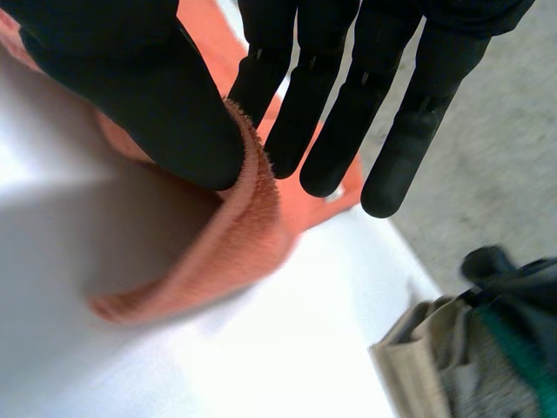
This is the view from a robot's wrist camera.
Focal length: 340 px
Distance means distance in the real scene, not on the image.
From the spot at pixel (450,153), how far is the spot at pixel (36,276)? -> It comes to 59.6 cm.
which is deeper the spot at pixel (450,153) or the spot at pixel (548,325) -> The more distant is the spot at pixel (450,153).
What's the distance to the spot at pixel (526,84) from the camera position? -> Approximately 51.7 cm.
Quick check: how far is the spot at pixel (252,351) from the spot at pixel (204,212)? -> The distance is about 10.2 cm.
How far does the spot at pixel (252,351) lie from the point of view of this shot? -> It's about 21.1 cm away.
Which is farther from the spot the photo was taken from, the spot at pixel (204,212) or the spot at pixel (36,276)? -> The spot at pixel (204,212) is the more distant one.
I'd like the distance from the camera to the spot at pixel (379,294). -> Roughly 43.5 cm.
